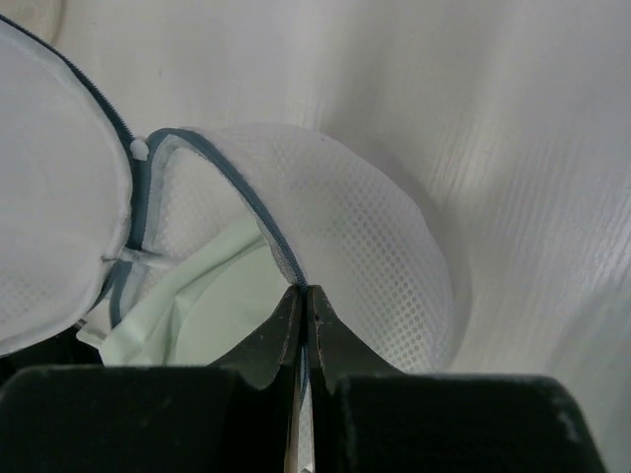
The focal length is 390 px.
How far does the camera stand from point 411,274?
169mm

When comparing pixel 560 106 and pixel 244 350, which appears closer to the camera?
pixel 244 350

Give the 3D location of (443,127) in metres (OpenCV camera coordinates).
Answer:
(0.067, -0.059, 0.202)

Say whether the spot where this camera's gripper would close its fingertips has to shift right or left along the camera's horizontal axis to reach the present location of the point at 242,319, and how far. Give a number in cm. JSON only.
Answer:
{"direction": "left", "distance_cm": 3.6}

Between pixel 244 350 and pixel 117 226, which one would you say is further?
pixel 117 226

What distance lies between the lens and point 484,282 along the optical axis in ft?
0.682

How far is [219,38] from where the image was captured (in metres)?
0.258

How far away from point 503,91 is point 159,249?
7.33 inches

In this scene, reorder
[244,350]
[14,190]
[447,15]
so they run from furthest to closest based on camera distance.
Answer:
[447,15]
[14,190]
[244,350]

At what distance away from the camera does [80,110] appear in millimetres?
150

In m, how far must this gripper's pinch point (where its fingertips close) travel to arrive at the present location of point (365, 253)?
0.034

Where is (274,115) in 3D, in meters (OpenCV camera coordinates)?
(-0.026, -0.080, 0.250)

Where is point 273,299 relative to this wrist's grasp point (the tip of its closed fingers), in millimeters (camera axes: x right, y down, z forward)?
(-19, 11, 57)

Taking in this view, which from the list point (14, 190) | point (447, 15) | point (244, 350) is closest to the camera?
point (244, 350)

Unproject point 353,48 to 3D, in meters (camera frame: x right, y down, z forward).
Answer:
(0.021, -0.107, 0.216)

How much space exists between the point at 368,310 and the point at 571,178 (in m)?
0.114

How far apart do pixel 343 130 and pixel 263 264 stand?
93mm

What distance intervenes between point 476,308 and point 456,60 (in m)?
0.131

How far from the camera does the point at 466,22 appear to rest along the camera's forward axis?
18.5cm

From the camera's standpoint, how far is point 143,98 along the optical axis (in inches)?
12.07

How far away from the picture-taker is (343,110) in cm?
22.6

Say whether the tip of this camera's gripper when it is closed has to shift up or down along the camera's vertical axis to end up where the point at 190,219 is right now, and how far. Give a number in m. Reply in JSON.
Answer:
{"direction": "up", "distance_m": 0.030}

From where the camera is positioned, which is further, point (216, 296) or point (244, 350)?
point (216, 296)

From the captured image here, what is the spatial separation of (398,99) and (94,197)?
161 mm

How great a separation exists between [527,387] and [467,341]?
204 mm

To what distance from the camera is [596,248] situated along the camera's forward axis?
179mm

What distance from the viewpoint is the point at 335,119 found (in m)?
0.230
